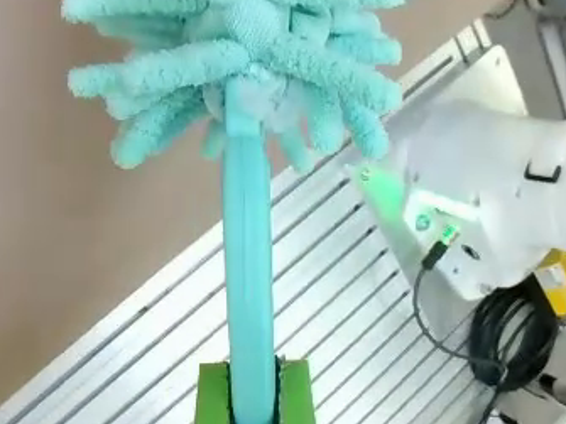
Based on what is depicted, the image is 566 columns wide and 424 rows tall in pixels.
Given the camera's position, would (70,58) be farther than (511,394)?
No

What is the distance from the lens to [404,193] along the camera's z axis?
1.964 feet

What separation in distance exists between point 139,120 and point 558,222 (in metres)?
0.437

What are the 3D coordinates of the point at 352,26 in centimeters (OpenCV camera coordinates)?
(1.5, -4.0, 12.6)

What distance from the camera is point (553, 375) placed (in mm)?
757

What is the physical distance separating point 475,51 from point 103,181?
46.5 centimetres

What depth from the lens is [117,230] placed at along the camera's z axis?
33.7 centimetres

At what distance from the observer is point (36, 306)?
1.050ft

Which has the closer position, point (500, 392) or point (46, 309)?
point (46, 309)

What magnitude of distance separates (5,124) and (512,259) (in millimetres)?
461

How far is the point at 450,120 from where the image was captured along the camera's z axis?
0.581 m

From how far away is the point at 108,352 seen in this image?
49.2 cm

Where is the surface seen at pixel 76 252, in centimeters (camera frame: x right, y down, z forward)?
(-11.4, 2.2, 32.7)

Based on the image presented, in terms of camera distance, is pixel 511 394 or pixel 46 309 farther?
pixel 511 394

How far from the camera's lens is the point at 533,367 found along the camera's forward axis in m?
0.743

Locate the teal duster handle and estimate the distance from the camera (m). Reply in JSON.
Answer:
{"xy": [250, 271], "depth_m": 0.122}

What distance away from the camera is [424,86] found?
61.3 cm

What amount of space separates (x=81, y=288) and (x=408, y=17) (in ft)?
0.914
